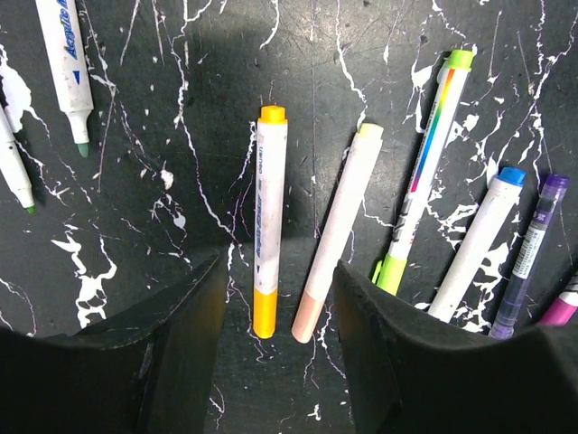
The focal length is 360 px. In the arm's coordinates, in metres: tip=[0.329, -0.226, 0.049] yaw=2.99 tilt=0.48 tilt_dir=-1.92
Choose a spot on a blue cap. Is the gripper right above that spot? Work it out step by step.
Blue cap: pixel (510, 175)
Spot straight below the gripper: (274, 238)
Gap right in the picture ≈ 0.116 m
Gap up in the picture ≈ 0.028 m
Picture right, in the arm's axes = (cos(yaw), sin(yaw)) = (cos(2.99), sin(2.99)) = (-0.989, 0.151)
Picture up, in the arm's axes = (-sin(yaw), cos(yaw)) = (-0.151, -0.989)
Move = gap right × picture right + gap up × picture up = 0.116 × (-0.989, 0.151) + 0.028 × (-0.151, -0.989) = (-0.119, -0.010) m
Target = tip + move = (0.329, -0.226) + (-0.119, -0.010) = (0.210, -0.236) m
Distance to move = √((-0.119)² + (-0.010)²) = 0.119 m
Lined up (within 0.02 m)? 0.119 ≥ 0.02, so no
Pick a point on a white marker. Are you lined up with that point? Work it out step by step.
White marker: pixel (59, 18)
Spot straight below the gripper: (274, 238)
Gap right in the picture ≈ -0.078 m
Gap up in the picture ≈ 0.093 m
Picture right, in the arm's axes = (cos(yaw), sin(yaw)) = (cos(2.99), sin(2.99)) = (-0.989, 0.151)
Picture up, in the arm's axes = (-sin(yaw), cos(yaw)) = (-0.151, -0.989)
Move = gap right × picture right + gap up × picture up = -0.078 × (-0.989, 0.151) + 0.093 × (-0.151, -0.989) = (0.063, -0.104) m
Target = tip + move = (0.329, -0.226) + (0.063, -0.104) = (0.392, -0.330) m
Distance to move = √(0.063² + (-0.104)²) = 0.122 m
Lined up (within 0.02 m)? 0.122 ≥ 0.02, so no
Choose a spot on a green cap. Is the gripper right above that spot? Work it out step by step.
Green cap: pixel (461, 59)
Spot straight below the gripper: (274, 238)
Gap right in the picture ≈ 0.079 m
Gap up in the picture ≈ 0.080 m
Picture right, in the arm's axes = (cos(yaw), sin(yaw)) = (cos(2.99), sin(2.99)) = (-0.989, 0.151)
Picture up, in the arm's axes = (-sin(yaw), cos(yaw)) = (-0.151, -0.989)
Move = gap right × picture right + gap up × picture up = 0.079 × (-0.989, 0.151) + 0.080 × (-0.151, -0.989) = (-0.090, -0.067) m
Target = tip + move = (0.329, -0.226) + (-0.090, -0.067) = (0.239, -0.293) m
Distance to move = √((-0.090)² + (-0.067)²) = 0.112 m
Lined up (within 0.02 m)? 0.112 ≥ 0.02, so no
